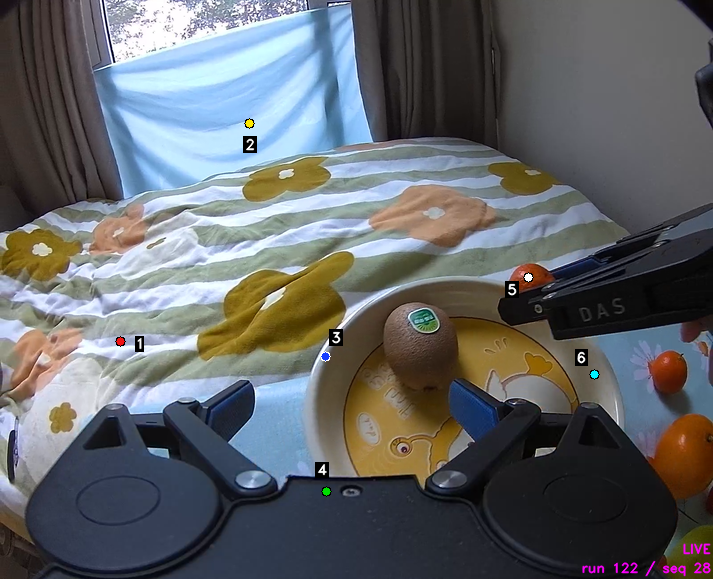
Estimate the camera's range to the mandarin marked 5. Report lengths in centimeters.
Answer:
18.3
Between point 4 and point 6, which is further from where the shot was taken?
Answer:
point 6
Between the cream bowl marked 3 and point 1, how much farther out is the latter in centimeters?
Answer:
34.9
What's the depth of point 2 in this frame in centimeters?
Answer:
119.1
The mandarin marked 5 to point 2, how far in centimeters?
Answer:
136.9
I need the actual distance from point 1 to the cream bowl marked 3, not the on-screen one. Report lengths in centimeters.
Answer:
57.3
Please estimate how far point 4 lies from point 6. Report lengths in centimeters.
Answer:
20.6
